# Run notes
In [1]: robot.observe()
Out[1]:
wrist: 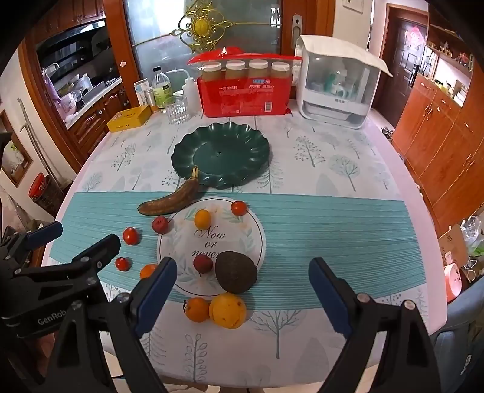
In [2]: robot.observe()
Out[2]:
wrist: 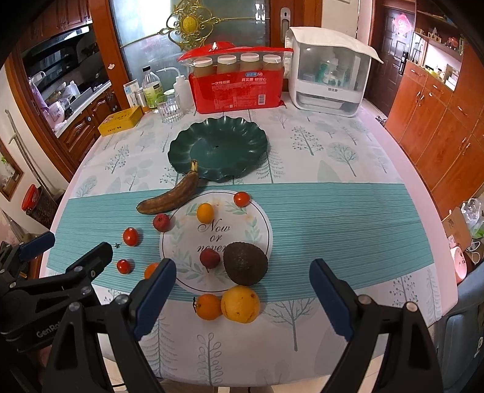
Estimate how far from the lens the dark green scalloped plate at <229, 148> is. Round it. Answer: 45 cm.
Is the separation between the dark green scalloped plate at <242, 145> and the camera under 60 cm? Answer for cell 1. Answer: Yep.
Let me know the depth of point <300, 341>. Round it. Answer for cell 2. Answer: 21 cm.
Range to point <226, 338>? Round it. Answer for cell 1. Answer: 24 cm.
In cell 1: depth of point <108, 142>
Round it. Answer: 55 cm.
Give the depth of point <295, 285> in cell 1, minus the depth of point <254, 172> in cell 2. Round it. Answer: -12 cm.
